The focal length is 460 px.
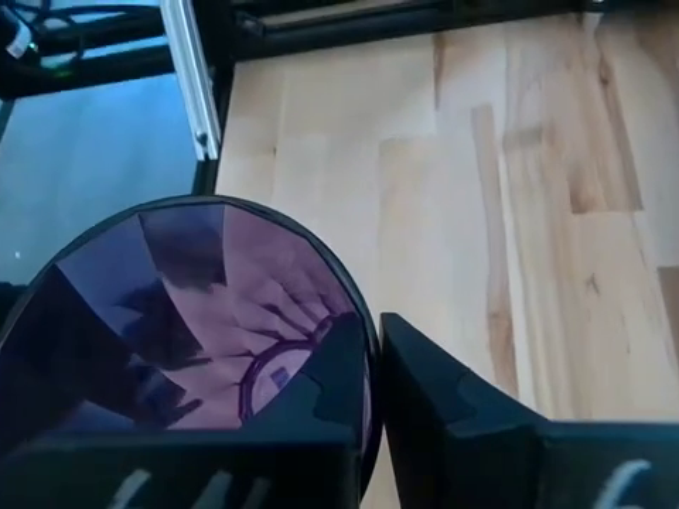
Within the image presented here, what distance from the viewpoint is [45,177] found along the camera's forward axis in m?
1.686

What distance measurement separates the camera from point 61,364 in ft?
0.408

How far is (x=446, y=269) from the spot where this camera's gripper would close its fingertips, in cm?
22.2

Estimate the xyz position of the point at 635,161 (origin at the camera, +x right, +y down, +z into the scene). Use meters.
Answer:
(0.204, -0.064, 0.319)

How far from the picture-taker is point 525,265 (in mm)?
310

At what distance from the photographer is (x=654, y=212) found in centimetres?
30.4

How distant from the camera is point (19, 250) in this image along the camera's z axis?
5.163 ft

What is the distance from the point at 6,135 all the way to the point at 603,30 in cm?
218.1

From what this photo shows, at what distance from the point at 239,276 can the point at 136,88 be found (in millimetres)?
1910

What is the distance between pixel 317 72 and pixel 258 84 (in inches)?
2.26

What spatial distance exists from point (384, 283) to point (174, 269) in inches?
8.34

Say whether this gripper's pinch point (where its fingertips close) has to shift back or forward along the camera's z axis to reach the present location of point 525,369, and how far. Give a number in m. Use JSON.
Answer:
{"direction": "forward", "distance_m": 0.176}

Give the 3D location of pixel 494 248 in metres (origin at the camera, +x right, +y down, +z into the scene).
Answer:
(0.107, -0.004, 0.319)

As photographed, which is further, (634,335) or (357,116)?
(357,116)

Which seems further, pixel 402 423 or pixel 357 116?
pixel 357 116

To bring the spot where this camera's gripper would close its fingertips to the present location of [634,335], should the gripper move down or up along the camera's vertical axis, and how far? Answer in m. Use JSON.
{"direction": "down", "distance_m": 0.031}

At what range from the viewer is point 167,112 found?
1665 millimetres

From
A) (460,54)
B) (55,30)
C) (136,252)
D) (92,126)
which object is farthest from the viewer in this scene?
(92,126)

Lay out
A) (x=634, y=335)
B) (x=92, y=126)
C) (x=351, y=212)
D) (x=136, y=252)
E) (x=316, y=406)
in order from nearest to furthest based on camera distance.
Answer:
(x=316, y=406)
(x=136, y=252)
(x=634, y=335)
(x=351, y=212)
(x=92, y=126)

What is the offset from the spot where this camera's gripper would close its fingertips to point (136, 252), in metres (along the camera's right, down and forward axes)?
(-0.065, -0.019, 0.019)

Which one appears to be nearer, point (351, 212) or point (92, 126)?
point (351, 212)

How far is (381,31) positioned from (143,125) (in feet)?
4.917

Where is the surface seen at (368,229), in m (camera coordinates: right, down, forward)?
(0.022, -0.019, 0.346)

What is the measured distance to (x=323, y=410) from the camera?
0.205 ft

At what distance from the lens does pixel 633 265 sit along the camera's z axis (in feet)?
0.966

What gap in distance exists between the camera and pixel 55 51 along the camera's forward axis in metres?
0.482
